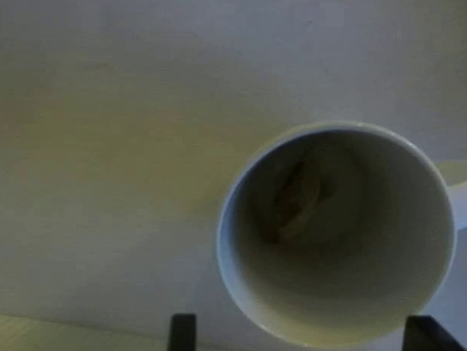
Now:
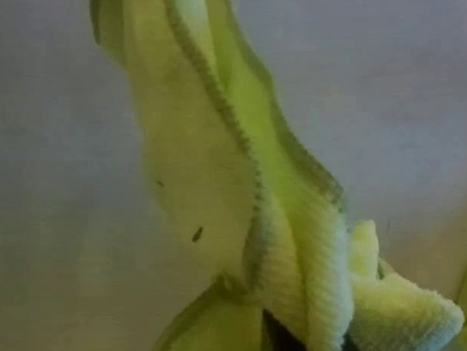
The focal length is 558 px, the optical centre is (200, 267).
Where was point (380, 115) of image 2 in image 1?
out of view
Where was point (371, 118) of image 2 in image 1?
out of view
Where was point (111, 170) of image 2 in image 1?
out of view
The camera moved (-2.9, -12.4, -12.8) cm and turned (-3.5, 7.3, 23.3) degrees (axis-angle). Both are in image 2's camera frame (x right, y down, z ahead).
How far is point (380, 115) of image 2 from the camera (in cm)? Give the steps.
Match in image 1: out of view, so can't triangulate
Depth by eye ≈ 37.5 cm
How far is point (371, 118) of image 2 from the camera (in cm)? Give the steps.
Match in image 1: out of view, so can't triangulate
Depth by eye ≈ 37.4 cm
